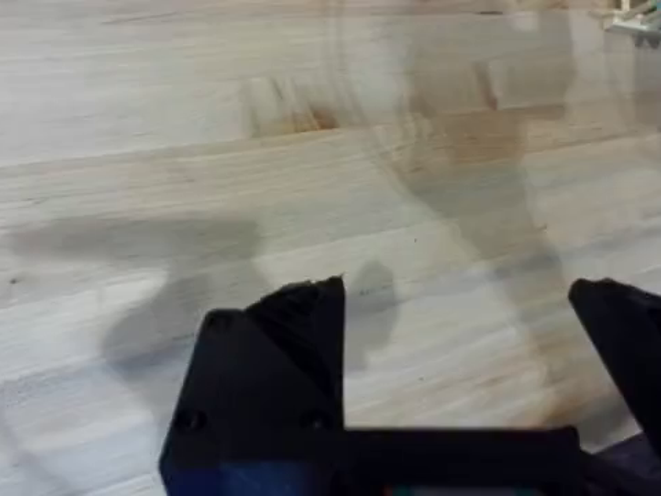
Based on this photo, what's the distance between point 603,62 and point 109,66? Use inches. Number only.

18.8

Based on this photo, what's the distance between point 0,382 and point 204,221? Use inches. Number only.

6.7

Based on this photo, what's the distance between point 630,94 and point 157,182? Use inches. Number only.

19.4

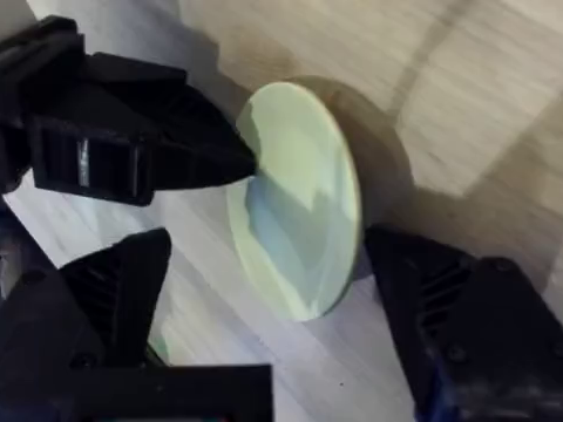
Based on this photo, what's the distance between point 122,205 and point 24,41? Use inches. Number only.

7.5

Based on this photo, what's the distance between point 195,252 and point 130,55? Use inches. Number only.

5.7

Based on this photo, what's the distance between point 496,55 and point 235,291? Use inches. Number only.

8.5

